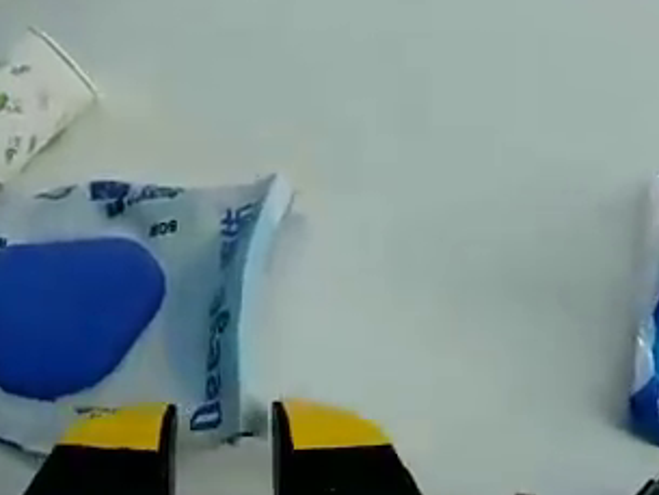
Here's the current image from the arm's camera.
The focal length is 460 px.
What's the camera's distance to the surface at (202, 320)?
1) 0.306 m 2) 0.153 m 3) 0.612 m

2

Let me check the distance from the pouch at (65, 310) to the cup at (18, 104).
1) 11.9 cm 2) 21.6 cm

1

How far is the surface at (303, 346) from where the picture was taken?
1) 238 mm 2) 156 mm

2

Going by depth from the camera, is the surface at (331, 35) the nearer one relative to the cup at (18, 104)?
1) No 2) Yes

1

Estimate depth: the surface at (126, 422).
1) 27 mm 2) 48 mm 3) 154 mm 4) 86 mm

4

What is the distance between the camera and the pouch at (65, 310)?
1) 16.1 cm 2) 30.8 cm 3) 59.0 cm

1

